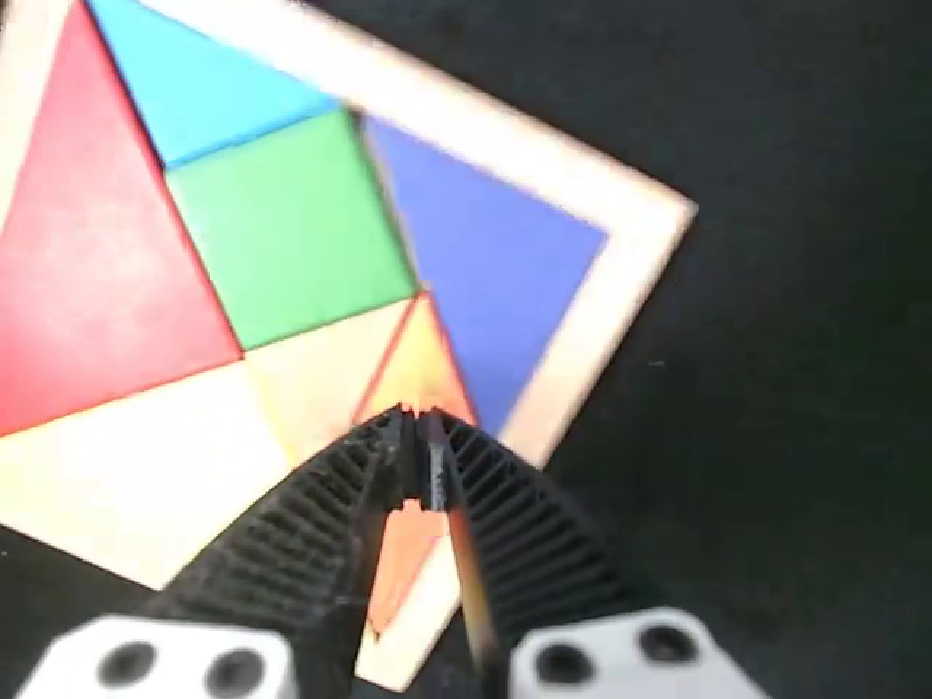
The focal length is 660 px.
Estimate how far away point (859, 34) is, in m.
0.121
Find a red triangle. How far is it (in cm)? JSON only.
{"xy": [111, 313], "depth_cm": 14.0}
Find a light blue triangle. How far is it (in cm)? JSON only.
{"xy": [206, 98], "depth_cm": 12.8}
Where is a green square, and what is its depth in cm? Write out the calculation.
Location: (299, 246)
Endpoints: (255, 141), (329, 323)
Span in pixels = sqrt((329 - 255)**2 + (323 - 141)**2) = 196 px
Real span ~ 3.9 cm
Depth = focal length * real span / span in pixels = 660 * 3.9 / 196 = 13.1 cm
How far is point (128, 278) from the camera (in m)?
0.138
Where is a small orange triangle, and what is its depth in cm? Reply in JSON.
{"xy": [418, 374], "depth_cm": 14.2}
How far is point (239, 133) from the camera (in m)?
0.129
